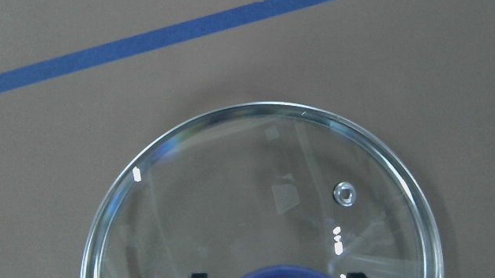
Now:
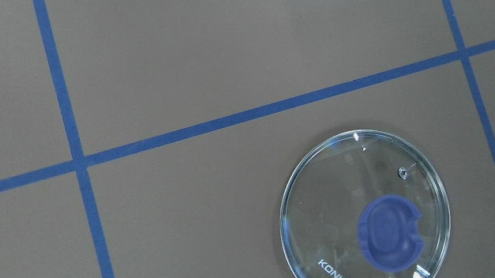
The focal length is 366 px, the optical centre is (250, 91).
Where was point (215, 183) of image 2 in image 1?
[7, 187]
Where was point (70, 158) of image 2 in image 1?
out of view
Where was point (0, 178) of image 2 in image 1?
out of view
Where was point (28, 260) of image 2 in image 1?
out of view
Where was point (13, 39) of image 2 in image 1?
out of view
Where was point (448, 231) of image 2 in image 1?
out of view
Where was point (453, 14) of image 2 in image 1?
out of view
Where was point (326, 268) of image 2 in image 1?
out of view
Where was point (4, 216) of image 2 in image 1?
out of view
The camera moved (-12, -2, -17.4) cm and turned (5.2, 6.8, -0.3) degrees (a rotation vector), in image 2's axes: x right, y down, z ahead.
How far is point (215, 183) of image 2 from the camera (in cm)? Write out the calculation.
In image 1: (7, 187)
Lens distortion: small
With the camera's turn undone = (7, 187) rotated by (-5.2, -6.8, 0.3) degrees = (-71, 233)
Shift in x = -71 − 215 = -286 px
Pixels from centre = -71 − 250 = -321 px
Depth = (focal length × move right − pixels from centre × move ahead) / shift = (366 × (-12) − (-321) × (-17.4)) / (-286) = (-4392 − 5585.4) / (-286) = -9977.4 / (-286) = 34.9 cm
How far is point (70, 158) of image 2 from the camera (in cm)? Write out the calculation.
In image 1: out of view, so can't triangulate
Depth by eye ≈ 33.2 cm
